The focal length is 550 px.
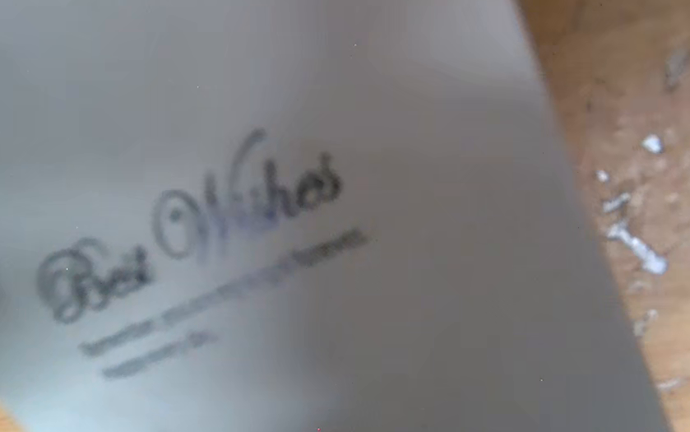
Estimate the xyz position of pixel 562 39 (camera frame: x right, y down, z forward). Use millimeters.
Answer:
(30, -22, 77)

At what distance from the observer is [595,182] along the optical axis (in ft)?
0.279

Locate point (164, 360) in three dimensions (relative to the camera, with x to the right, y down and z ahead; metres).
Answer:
(-0.021, 0.016, 0.063)

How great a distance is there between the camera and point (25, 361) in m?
0.067

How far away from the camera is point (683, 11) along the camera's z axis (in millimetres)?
73

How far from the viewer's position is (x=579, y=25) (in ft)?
0.249

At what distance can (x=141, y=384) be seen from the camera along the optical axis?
0.065 m

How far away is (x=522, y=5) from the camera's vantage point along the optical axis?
76mm

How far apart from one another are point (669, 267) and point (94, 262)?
8.5 centimetres

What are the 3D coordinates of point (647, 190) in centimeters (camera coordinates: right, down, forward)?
(4.5, -0.3, 8.4)

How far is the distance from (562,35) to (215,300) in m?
0.056

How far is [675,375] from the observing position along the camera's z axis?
0.098m

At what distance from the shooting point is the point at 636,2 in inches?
2.90

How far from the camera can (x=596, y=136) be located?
82 millimetres
